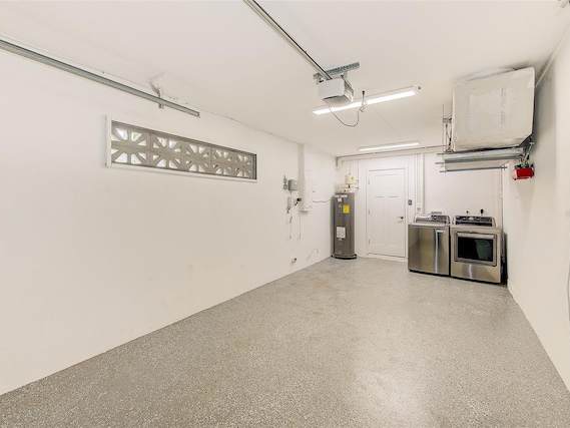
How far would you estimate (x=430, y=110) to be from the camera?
11.1 ft

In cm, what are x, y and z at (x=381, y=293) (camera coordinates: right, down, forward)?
(140, 116, 387)

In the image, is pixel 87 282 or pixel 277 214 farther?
pixel 277 214

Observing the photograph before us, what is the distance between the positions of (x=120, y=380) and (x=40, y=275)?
1.01m

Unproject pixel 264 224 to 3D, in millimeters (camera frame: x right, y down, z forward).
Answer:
(-330, 164, 4268)

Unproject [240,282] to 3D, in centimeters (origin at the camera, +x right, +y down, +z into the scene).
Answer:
(-65, 99, 383)

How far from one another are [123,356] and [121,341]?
232 mm

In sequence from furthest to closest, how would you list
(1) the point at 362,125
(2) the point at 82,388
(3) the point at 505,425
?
(1) the point at 362,125 > (2) the point at 82,388 > (3) the point at 505,425

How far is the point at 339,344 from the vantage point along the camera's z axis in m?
2.46

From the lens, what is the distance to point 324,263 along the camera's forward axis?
579 centimetres

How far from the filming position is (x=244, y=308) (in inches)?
131

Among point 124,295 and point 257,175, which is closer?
point 124,295

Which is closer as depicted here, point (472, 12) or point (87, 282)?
point (472, 12)

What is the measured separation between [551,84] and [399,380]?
2648 millimetres

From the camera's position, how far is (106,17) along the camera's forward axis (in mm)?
1651

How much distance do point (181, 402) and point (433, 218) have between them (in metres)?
5.00

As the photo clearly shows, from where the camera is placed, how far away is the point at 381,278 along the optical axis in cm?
464

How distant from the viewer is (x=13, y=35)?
182 centimetres

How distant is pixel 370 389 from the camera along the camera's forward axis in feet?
6.11

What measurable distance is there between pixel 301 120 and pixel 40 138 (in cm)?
285

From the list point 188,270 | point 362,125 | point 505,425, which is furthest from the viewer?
point 362,125

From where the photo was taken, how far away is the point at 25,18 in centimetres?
165

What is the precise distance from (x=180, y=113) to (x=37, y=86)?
1244 mm
